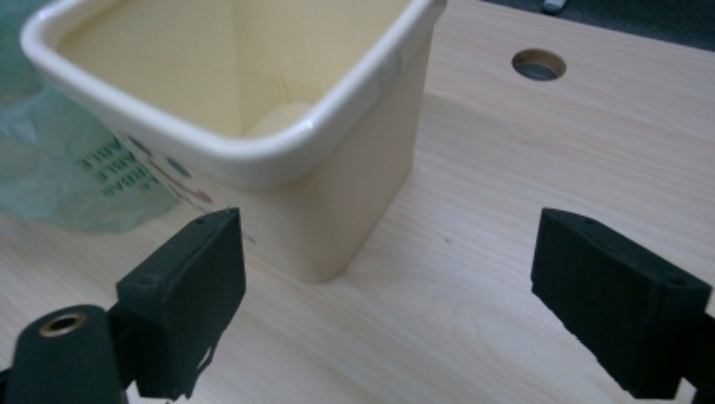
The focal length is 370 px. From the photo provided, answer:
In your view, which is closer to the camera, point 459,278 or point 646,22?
point 459,278

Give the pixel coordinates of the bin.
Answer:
(354, 194)

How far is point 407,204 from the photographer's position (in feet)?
0.902

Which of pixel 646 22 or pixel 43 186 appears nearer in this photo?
pixel 43 186

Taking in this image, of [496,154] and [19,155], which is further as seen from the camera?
[496,154]

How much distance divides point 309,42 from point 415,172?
0.409 feet

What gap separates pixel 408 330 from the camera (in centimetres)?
22.6

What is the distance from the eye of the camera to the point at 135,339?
0.207 ft

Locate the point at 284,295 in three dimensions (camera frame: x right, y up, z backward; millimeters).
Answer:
(-48, -62, -243)

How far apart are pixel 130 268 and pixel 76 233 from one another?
0.206 feet

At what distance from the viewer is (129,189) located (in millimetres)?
258

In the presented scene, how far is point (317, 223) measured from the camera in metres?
0.184

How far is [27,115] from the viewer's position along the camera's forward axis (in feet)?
0.651

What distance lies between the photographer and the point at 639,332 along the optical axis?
0.218ft

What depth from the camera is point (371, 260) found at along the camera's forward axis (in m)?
0.253

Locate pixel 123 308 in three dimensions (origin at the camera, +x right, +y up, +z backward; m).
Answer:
(-0.040, -0.019, -0.063)

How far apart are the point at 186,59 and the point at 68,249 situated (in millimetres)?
172

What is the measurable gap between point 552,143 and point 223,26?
0.266 m
